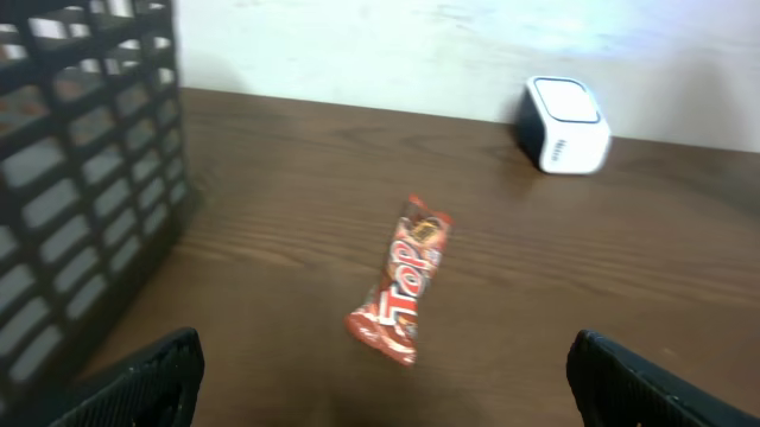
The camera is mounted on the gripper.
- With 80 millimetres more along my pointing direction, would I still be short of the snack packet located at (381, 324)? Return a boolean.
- true
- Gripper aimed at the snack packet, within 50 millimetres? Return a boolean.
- false
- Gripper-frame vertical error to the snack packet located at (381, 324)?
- down by 114 millimetres
